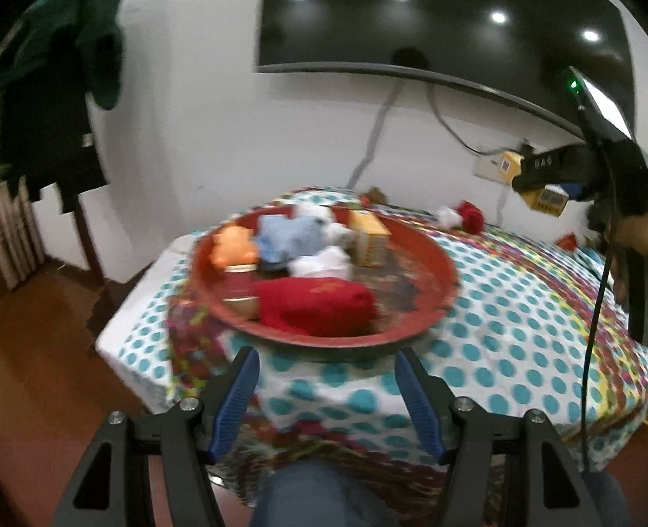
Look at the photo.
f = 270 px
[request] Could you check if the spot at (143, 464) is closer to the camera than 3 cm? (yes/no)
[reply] No
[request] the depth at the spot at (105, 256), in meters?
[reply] ~1.054 m
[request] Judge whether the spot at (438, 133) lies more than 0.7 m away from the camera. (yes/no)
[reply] No
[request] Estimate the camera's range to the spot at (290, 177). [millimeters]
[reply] ~669 mm
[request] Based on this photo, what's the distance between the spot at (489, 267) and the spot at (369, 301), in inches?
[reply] ~11.7 in
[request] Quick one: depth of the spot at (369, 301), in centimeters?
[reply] ~22.9 cm
